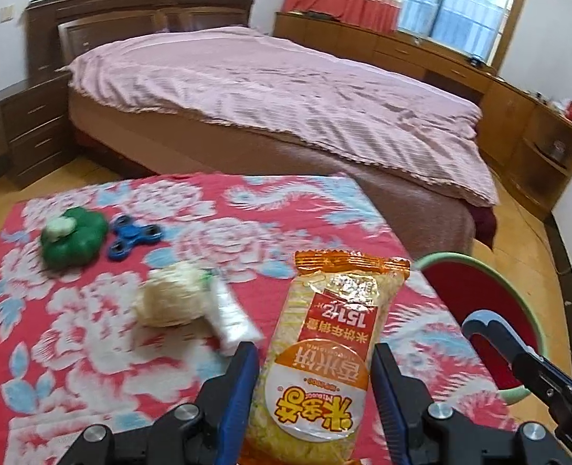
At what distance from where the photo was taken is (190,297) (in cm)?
24.5

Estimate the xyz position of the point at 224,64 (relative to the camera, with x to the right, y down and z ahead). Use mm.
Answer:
(-327, -866, 1482)

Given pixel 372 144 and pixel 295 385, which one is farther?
pixel 372 144

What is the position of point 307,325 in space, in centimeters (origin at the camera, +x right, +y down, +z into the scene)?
(0.7, 3.2, 11.0)

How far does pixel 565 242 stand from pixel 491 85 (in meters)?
1.594

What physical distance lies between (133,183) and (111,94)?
41.26 inches

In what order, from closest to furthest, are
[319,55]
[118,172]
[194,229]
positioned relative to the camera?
[194,229]
[118,172]
[319,55]

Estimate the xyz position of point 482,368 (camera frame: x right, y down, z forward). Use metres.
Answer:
(0.205, 0.140, 0.272)

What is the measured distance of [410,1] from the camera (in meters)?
2.679

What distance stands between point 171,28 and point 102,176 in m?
1.294

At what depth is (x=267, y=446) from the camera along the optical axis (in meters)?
0.087

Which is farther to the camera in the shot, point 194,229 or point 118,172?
point 118,172

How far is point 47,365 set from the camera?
0.216 m

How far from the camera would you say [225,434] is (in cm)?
6.8

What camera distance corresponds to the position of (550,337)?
1028mm

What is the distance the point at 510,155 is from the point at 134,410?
9.864 feet

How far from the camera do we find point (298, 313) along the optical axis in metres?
0.115

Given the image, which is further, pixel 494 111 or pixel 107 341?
pixel 494 111

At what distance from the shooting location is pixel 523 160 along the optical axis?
2.066 metres

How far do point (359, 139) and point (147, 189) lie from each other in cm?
62.1

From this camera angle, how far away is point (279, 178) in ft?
1.658

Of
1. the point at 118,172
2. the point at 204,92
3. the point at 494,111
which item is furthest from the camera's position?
the point at 494,111

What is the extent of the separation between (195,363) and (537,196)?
2.716 metres
